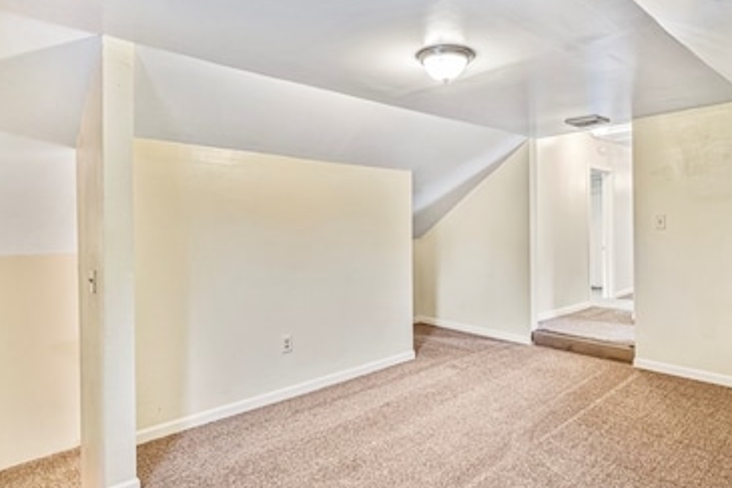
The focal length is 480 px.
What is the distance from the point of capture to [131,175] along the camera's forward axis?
2.30 meters

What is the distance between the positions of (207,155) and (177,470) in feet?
5.86

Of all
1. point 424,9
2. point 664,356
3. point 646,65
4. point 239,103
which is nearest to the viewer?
point 424,9

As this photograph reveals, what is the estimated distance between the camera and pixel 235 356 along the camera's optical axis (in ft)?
10.7

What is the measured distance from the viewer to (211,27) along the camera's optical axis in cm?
212

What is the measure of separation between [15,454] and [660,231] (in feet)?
15.2

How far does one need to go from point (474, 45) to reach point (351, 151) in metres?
1.59

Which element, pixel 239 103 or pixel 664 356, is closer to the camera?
pixel 239 103

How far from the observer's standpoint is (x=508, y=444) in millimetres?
2550

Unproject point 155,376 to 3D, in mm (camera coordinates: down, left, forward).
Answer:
(768, 1189, 2974)

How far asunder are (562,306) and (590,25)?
12.8 ft

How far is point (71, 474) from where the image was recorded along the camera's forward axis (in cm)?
303

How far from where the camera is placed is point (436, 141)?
396 cm

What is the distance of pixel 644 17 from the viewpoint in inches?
71.4

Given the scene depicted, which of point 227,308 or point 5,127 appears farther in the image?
point 227,308

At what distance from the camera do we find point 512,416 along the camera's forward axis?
290 cm

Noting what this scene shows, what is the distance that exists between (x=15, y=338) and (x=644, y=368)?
4.34m

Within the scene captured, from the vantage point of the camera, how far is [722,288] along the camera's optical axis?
3.18m

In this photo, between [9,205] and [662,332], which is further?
[662,332]

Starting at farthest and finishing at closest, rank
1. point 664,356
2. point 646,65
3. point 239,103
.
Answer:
point 664,356, point 239,103, point 646,65

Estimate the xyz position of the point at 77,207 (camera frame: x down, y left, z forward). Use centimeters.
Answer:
(-22, 166, 305)

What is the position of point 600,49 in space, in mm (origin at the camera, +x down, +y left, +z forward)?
(-954, -1162, 2195)

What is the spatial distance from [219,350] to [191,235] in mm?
749
